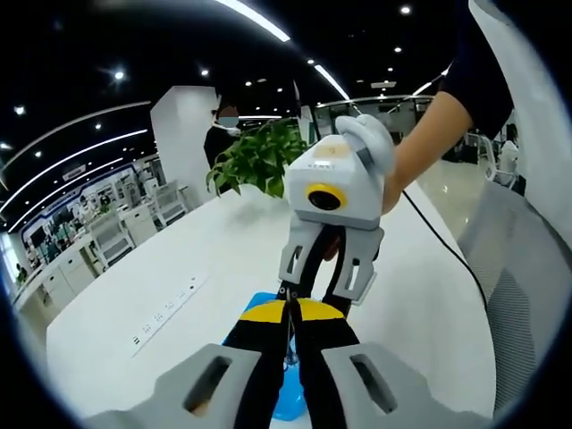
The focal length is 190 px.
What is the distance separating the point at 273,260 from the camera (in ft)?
1.434

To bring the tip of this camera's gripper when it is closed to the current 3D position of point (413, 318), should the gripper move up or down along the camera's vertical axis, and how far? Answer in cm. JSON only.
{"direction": "down", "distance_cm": 9.6}

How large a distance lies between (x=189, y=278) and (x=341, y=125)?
481mm

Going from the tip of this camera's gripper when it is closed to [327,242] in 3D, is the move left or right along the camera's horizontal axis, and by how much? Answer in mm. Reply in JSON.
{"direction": "right", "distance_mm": 31}

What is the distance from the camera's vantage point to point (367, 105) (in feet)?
15.814

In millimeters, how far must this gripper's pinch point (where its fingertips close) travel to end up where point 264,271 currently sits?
303

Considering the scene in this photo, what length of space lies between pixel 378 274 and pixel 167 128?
3759 mm

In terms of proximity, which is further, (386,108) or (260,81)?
(386,108)

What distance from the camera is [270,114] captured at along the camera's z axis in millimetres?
5036

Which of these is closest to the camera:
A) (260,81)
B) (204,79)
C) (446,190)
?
(446,190)

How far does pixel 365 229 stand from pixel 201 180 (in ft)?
10.232

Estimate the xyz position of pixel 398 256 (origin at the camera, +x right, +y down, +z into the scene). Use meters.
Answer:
(0.224, 0.087, 0.339)

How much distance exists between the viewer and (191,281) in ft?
1.325

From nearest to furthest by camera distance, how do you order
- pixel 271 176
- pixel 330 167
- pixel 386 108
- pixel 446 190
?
pixel 330 167 → pixel 271 176 → pixel 446 190 → pixel 386 108

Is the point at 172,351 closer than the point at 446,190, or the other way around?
the point at 172,351

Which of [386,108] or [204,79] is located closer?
[204,79]

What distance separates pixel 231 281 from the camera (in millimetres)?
386

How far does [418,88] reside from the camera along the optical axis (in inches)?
149.68

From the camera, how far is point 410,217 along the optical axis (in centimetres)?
46.1

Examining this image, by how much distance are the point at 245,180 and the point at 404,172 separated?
53.7cm

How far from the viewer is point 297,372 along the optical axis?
0.590 ft

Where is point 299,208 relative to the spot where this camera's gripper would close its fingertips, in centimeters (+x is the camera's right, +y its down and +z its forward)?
(0.5, -6.4, 4.2)

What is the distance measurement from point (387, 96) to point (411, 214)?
6.105m

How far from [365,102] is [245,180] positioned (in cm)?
593.0

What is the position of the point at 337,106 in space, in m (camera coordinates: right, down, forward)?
(1.494, -3.426, 5.139)

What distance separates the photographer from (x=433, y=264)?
0.928 feet

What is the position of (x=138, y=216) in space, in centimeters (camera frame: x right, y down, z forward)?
(-200.3, 2.2, 191.1)
